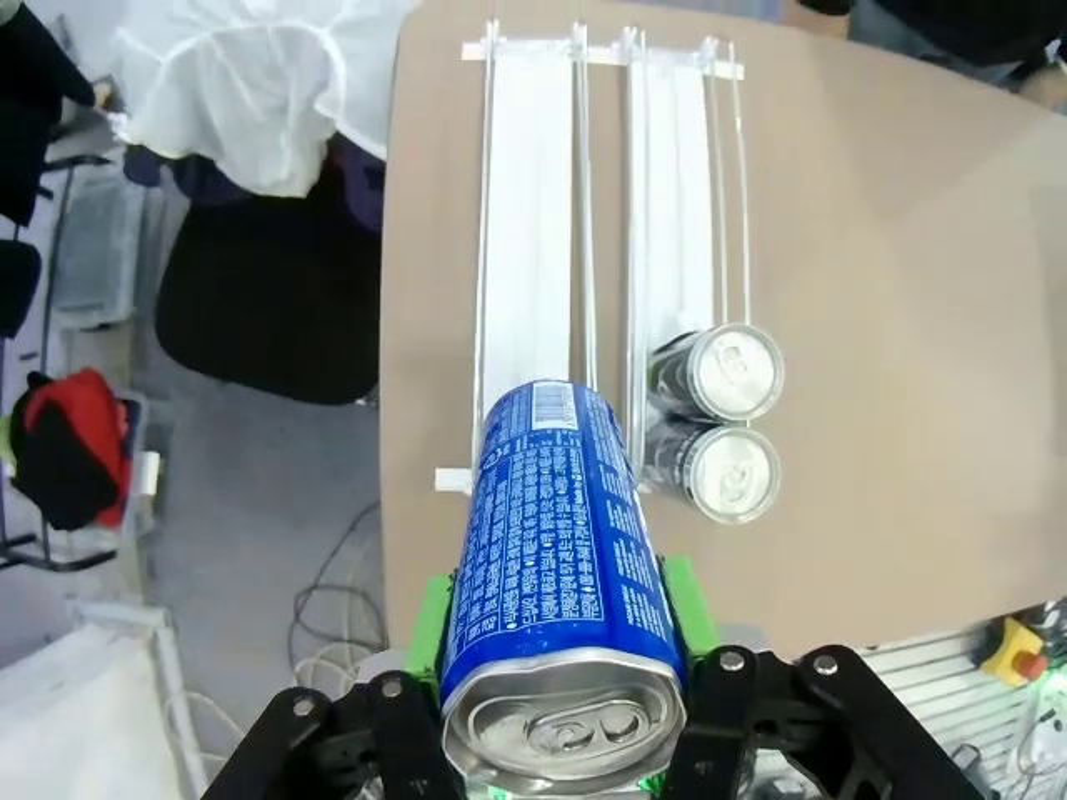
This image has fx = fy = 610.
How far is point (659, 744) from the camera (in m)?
0.100
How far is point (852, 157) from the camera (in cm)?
46.9
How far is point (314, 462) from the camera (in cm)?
134.2
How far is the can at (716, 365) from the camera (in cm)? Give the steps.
True size ≈ 5.1 cm
Opposite edges: (716, 329), (716, 420)
Size in pixels = 420 − 329 = 91 px
Distance from the camera = focal length × true size ÷ size in pixels = 610 × 5.1 ÷ 91 = 34.2 cm
